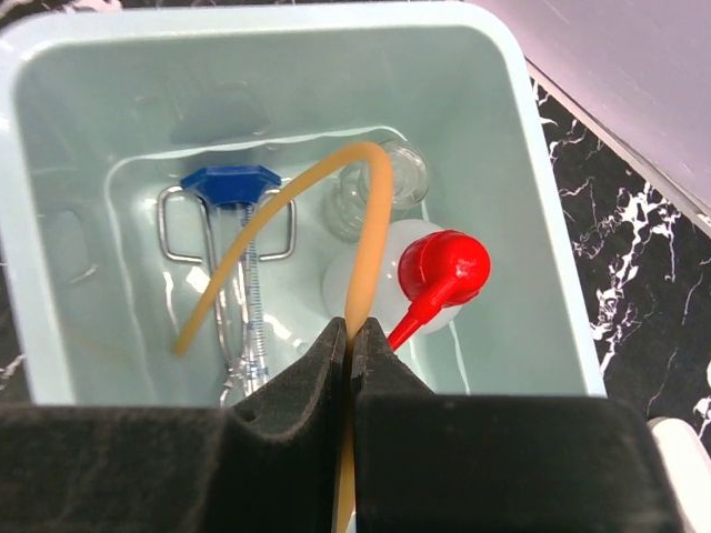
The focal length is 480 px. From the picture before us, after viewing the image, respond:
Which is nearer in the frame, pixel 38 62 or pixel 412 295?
pixel 38 62

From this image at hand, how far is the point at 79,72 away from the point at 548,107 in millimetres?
349

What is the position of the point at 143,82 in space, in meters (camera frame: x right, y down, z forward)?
(-0.085, -0.074, 0.198)

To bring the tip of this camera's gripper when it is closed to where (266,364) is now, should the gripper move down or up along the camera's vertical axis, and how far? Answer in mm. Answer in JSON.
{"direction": "down", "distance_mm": 44}

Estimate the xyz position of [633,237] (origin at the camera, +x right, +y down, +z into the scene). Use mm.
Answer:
(244, -26, 409)

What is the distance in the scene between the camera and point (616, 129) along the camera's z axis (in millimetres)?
416

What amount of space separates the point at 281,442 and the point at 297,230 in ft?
0.913

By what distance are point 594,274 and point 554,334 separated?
0.677 ft

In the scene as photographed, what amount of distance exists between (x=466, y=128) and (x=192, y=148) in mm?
151

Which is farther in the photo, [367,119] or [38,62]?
[367,119]

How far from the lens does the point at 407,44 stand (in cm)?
21.5

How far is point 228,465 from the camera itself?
1.66 inches

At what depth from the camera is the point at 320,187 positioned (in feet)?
1.085

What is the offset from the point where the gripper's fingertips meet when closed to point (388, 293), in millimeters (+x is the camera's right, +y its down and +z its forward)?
(17, -6, 79)

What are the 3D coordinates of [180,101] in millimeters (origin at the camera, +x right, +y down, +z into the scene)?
(-78, -74, 220)

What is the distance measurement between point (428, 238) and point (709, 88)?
306 mm

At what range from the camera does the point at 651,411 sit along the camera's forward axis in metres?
0.394

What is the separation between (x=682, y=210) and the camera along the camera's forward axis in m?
0.429

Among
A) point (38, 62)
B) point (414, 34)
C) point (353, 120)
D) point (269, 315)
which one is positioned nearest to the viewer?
point (38, 62)

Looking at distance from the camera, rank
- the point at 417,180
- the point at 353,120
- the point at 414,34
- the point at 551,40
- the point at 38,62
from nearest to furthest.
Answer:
1. the point at 38,62
2. the point at 414,34
3. the point at 417,180
4. the point at 353,120
5. the point at 551,40

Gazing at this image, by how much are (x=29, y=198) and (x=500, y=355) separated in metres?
0.224

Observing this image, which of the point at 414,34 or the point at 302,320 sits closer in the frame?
the point at 414,34

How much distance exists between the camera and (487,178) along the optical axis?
0.246 m

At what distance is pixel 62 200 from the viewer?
18.3 cm

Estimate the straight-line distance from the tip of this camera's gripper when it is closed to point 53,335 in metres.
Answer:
0.094

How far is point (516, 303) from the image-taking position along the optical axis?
9.49 inches

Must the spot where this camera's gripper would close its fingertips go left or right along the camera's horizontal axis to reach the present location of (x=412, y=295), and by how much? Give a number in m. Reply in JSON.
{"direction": "right", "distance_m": 0.027}
